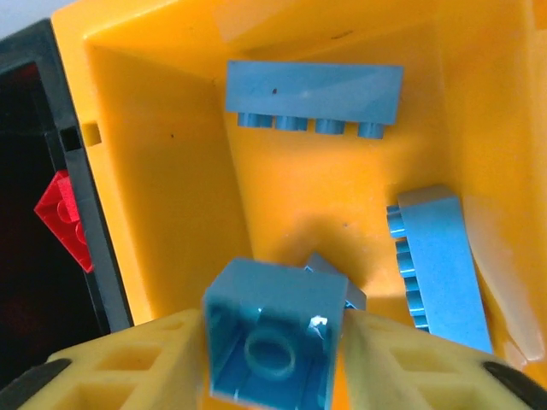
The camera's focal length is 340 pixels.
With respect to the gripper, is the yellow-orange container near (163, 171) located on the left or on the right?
Left

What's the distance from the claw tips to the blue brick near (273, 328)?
1.3 cm

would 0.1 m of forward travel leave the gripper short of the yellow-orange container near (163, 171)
No

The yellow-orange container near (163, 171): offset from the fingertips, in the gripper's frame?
Left 3.9 cm, up 3.1 cm, forward 3.9 cm

